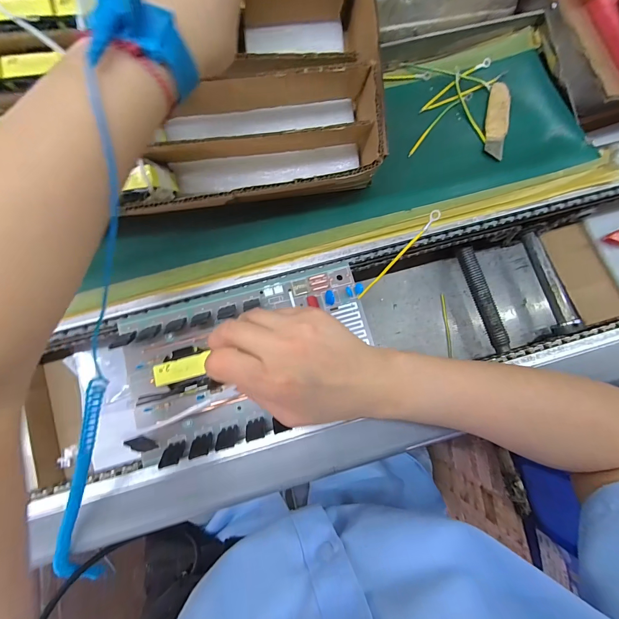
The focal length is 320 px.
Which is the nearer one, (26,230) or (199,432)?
(26,230)

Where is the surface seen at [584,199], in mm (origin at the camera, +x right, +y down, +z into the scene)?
(288, -114, 343)

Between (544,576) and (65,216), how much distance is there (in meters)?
0.303

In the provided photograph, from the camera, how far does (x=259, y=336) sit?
0.691 ft

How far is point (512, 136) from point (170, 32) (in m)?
0.334

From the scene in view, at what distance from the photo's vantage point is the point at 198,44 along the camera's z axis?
192 millimetres

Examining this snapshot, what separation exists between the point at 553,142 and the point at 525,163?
0.039m

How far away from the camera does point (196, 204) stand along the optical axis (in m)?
0.252

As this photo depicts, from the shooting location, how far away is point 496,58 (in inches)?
14.58

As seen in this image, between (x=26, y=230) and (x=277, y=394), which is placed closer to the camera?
(x=26, y=230)

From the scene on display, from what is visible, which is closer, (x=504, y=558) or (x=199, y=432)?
(x=504, y=558)

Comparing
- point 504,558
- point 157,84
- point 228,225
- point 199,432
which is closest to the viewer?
point 157,84

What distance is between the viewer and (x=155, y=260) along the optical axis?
0.912ft

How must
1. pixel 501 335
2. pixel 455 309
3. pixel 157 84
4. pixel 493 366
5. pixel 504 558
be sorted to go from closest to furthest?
pixel 157 84
pixel 504 558
pixel 493 366
pixel 501 335
pixel 455 309

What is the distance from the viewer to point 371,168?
0.257 meters

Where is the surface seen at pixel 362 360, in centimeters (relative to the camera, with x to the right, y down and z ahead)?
(3.6, 3.5, 21.7)

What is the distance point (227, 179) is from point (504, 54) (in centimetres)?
34.6

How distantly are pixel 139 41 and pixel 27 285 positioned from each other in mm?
121

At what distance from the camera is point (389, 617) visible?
17.2cm

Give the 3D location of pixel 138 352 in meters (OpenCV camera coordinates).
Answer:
(-0.156, 0.039, 0.288)

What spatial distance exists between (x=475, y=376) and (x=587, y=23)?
432 mm

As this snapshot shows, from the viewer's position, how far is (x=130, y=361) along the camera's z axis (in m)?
0.287

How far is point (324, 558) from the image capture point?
22.2cm
